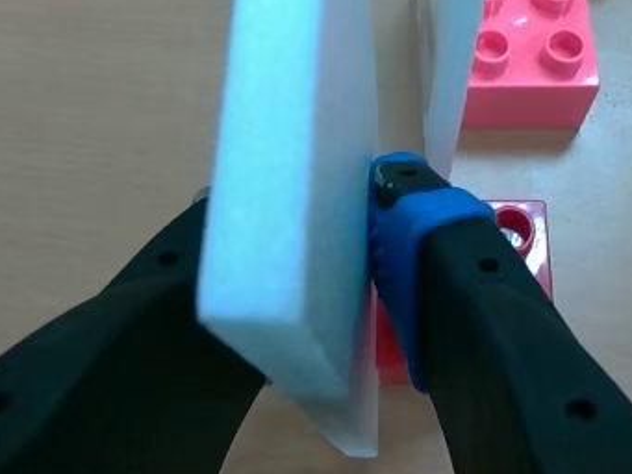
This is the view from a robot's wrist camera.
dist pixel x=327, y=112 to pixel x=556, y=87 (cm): 9.4
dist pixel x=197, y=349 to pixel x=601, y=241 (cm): 10.4
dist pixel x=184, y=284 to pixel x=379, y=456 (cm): 7.8
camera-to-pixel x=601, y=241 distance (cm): 16.2
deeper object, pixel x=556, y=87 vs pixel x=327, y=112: pixel x=556, y=87
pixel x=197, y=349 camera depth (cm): 9.6
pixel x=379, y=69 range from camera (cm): 18.0
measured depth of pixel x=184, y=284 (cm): 9.0
